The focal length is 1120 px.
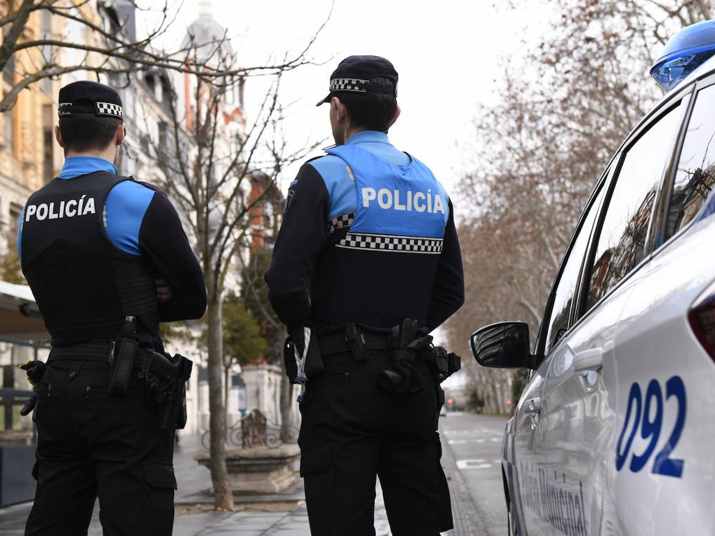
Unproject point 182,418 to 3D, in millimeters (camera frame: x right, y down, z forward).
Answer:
(-582, 500, 3732)

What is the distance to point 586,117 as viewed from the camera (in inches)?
1112

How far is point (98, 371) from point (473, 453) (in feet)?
71.4

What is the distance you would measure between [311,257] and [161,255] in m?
0.57

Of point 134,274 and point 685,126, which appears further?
point 134,274

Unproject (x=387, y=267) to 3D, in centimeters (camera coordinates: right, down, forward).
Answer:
(10, 0, 360)

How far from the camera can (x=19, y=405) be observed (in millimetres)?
15589

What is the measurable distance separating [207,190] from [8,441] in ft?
14.4

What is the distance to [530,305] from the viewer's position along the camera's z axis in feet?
182

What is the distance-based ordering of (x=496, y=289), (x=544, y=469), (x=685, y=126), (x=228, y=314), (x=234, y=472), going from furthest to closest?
(x=496, y=289), (x=228, y=314), (x=234, y=472), (x=544, y=469), (x=685, y=126)

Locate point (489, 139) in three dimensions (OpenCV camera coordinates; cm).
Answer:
(417, -407, 3532)

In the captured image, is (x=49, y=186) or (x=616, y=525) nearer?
(x=616, y=525)

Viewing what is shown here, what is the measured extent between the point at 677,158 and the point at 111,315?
1.94m

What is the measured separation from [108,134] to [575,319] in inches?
67.9

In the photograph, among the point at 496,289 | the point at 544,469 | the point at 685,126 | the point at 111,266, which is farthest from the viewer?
the point at 496,289

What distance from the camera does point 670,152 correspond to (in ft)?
8.59

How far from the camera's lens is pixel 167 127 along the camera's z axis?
1572 cm

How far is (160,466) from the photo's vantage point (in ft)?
11.7

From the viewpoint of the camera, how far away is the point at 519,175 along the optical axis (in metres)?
35.8

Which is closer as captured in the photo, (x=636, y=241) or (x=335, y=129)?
(x=636, y=241)

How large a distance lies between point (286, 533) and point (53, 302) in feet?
21.0

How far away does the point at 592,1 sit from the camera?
18.8 metres

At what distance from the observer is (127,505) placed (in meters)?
3.50
